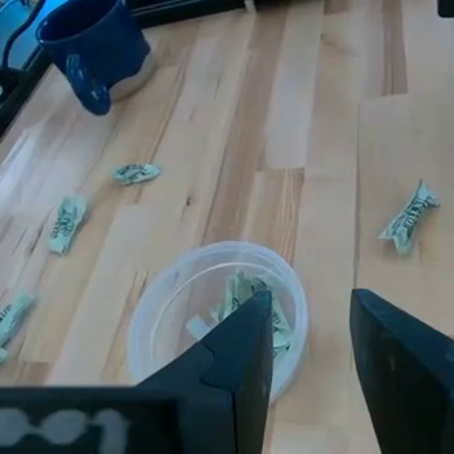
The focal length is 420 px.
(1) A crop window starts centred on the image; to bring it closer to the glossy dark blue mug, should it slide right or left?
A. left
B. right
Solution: A. left
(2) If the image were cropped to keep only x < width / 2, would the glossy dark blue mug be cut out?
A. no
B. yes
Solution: A. no
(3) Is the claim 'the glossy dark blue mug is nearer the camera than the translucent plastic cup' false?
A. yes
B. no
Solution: A. yes
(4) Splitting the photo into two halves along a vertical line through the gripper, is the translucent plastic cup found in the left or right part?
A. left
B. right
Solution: A. left
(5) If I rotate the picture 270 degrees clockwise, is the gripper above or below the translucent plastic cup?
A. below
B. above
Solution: B. above
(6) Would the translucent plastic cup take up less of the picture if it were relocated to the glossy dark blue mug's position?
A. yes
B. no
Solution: A. yes
